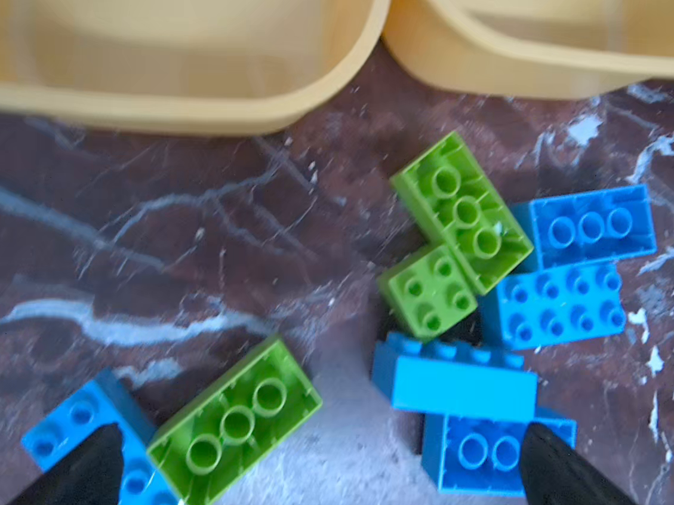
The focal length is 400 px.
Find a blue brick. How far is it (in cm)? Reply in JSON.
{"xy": [436, 377], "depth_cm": 16.6}
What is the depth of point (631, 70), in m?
0.150
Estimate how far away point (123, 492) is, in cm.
15.3
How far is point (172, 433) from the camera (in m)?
0.160
